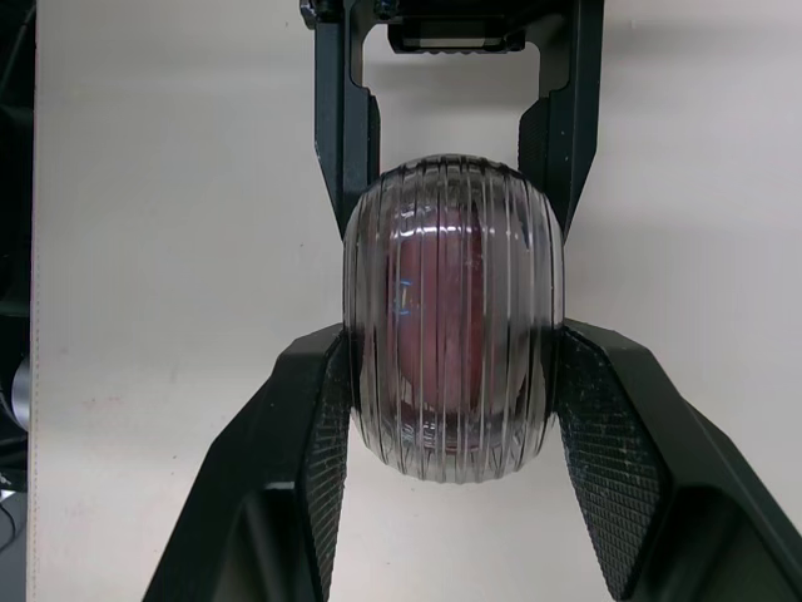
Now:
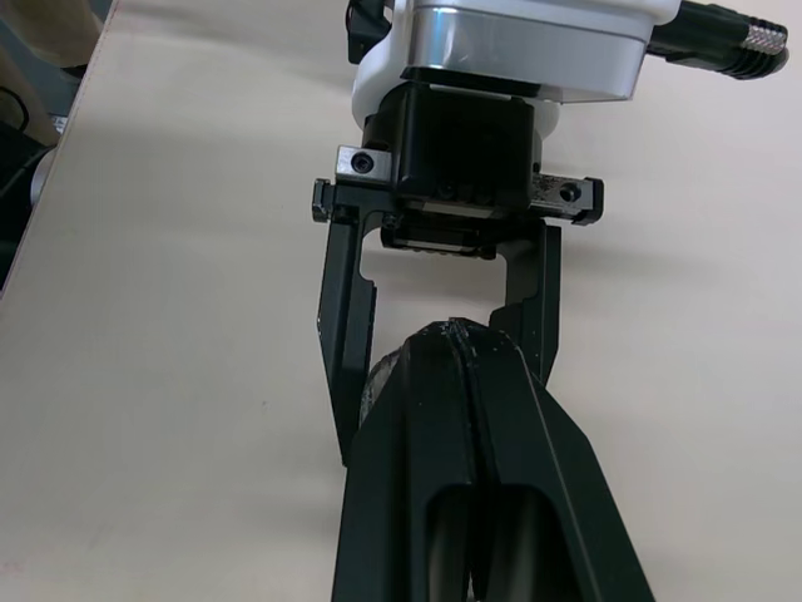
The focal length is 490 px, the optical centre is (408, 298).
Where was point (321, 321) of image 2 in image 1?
[318, 144]
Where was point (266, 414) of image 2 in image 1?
[300, 253]
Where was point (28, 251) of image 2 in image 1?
[40, 111]
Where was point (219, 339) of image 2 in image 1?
[242, 182]
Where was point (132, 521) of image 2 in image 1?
[197, 358]
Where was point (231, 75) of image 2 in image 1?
out of view
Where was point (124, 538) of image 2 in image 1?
[194, 373]
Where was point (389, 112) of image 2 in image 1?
out of view
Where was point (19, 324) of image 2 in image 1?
[55, 188]
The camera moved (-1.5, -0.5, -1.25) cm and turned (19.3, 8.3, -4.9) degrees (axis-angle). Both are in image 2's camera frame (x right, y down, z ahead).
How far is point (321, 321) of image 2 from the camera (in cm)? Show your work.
Same point in image 1: (318, 144)
Lens distortion: small
With the camera's turn undone = (318, 144) rotated by (-19.3, -8.3, 4.9) degrees = (254, 302)
Shift in x = 254 - 321 = -67 px
Pixels from centre = 254 - 408 = -154 px
Depth = (focal length * move right - pixels from centre * move ahead) / shift = (490 * (-1.5) - (-154) * (-1.25)) / (-67) = (-735 - 192.5) / (-67) = -927.5 / (-67) = 13.8 cm
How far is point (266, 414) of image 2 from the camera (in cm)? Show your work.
Same point in image 1: (300, 253)
Lens distortion: small
With the camera's turn undone = (300, 253) rotated by (-19.3, -8.3, 4.9) degrees = (216, 409)
Shift in x = 216 - 266 = -50 px
Pixels from centre = 216 - 408 = -192 px
Depth = (focal length * move right - pixels from centre * move ahead) / shift = (490 * (-1.5) - (-192) * (-1.25)) / (-50) = (-735 - 240) / (-50) = -975 / (-50) = 19.5 cm
